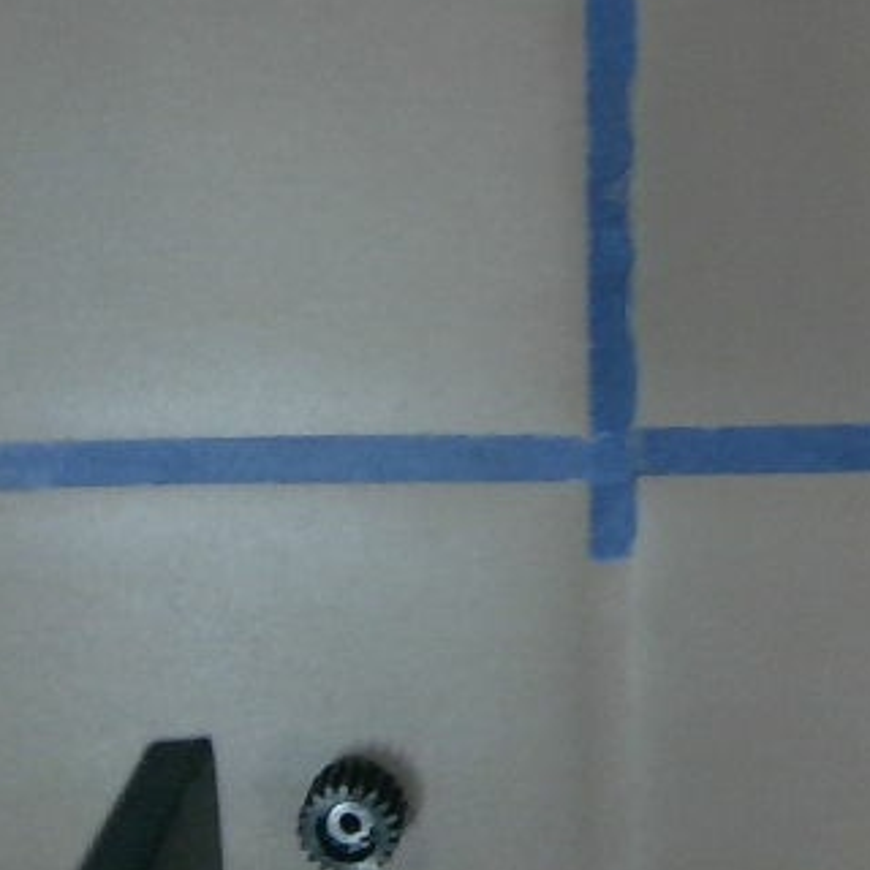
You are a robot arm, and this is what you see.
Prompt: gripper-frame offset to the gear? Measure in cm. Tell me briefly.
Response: About 4.3 cm left, 6.2 cm down and 10.0 cm forward.

